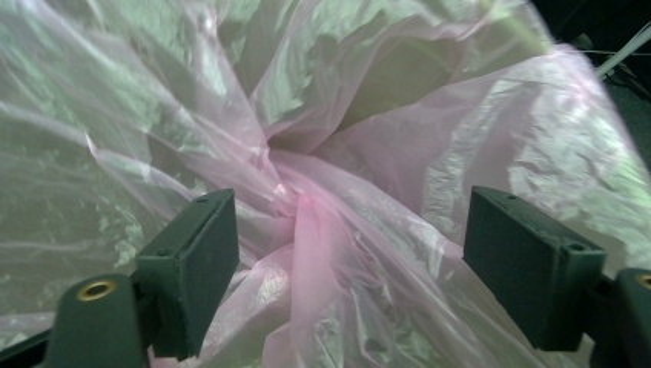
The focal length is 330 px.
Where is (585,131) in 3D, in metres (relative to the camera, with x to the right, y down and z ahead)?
(0.093, -0.019, 0.118)

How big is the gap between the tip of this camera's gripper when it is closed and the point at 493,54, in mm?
89

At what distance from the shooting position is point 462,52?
14.3 cm

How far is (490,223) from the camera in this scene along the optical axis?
87 mm

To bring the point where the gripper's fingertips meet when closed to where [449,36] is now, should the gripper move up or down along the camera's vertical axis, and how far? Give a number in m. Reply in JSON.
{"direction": "up", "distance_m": 0.068}

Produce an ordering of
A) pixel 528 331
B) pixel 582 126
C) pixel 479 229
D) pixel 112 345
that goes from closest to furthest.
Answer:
pixel 112 345, pixel 528 331, pixel 479 229, pixel 582 126

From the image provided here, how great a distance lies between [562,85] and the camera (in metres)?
0.12

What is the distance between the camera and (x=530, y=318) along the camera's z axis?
0.233 ft

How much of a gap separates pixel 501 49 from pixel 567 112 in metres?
0.04

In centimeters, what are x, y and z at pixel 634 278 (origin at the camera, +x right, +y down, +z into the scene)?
(5.5, 1.7, 5.9)

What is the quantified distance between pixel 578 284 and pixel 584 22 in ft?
6.68

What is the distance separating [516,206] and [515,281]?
0.02 meters

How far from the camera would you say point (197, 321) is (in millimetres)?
69

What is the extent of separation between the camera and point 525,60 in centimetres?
13.1

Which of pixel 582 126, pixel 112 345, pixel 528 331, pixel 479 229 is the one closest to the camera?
pixel 112 345

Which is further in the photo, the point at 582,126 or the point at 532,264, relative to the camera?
the point at 582,126

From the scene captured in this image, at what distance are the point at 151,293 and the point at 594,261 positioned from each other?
0.08m

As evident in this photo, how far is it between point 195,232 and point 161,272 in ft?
0.04

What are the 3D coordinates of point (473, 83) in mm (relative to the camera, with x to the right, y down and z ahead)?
(65, -44, 144)

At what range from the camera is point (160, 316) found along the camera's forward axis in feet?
0.21

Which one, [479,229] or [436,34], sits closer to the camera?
[479,229]

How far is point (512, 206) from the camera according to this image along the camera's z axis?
0.08 meters

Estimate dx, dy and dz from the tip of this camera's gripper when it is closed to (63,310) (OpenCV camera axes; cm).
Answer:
(-5.1, 1.4, -5.8)

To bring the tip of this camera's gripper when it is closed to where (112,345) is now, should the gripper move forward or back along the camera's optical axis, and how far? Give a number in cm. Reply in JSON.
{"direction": "back", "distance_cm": 6.6}

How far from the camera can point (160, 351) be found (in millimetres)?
65

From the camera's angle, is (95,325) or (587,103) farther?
(587,103)

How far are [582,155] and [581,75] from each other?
3.0cm
